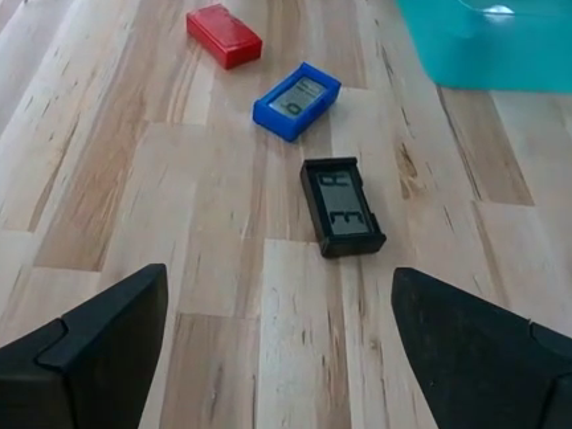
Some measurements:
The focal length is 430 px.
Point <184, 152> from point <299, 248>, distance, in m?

approx 0.101 meters

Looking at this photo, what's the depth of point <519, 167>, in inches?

12.5 inches or so.

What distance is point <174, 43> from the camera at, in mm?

Approximately 348 millimeters.

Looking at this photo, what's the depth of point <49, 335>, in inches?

I'd say 2.6 inches.

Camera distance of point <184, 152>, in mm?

Roughly 281 millimeters.

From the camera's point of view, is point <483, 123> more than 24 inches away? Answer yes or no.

no

